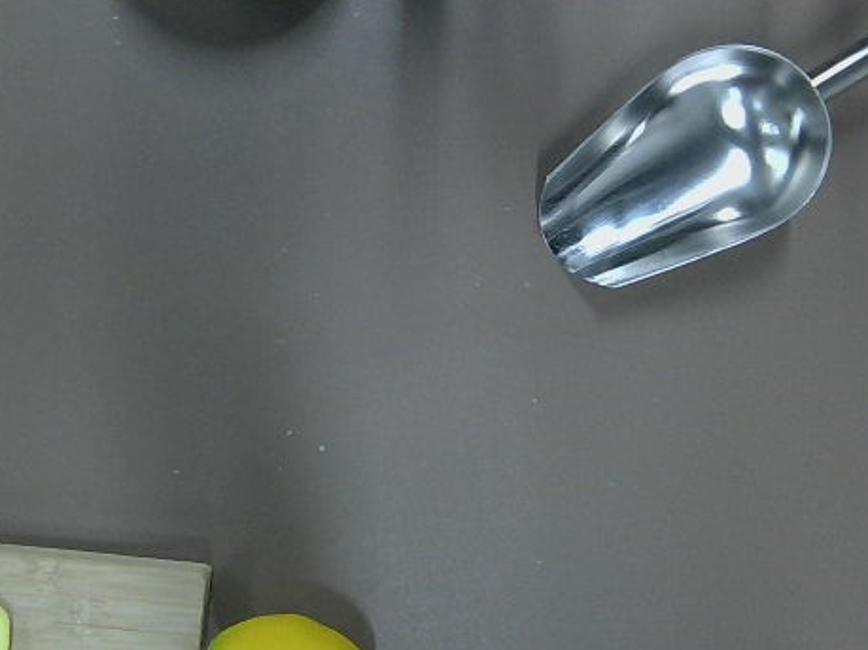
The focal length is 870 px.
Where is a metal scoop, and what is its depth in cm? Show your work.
Location: (713, 153)
Edges: (736, 46), (802, 207)
Size in the image = √((802 − 736)² + (207 − 46)²) = 174 px
Actual size ≈ 8.8 cm
Depth = focal length × actual size ÷ size in the image = 870 × 8.8 ÷ 174 = 44.0 cm
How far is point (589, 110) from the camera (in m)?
0.48
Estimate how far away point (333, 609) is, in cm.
46.9
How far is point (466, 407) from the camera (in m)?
0.47
